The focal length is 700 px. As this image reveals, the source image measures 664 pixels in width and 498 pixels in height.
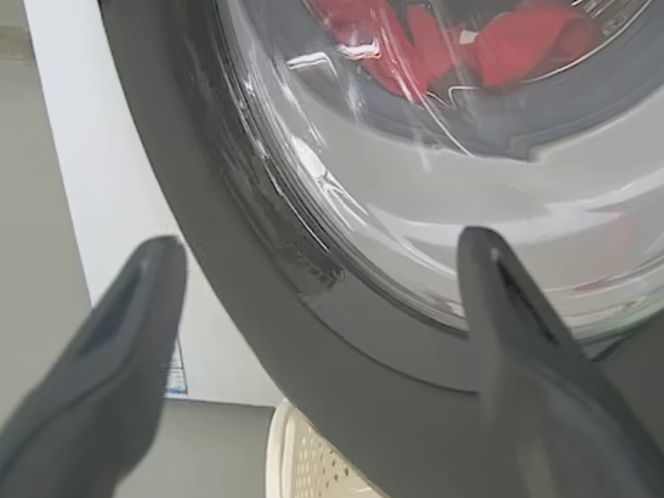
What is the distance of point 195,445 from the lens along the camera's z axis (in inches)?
24.16

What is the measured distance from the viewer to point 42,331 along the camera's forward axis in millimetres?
696

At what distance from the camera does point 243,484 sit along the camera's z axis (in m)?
0.588

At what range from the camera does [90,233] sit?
0.516 m
